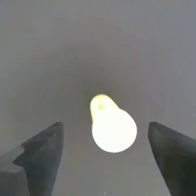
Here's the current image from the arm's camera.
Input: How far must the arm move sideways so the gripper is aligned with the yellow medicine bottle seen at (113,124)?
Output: 0.6 cm to the right
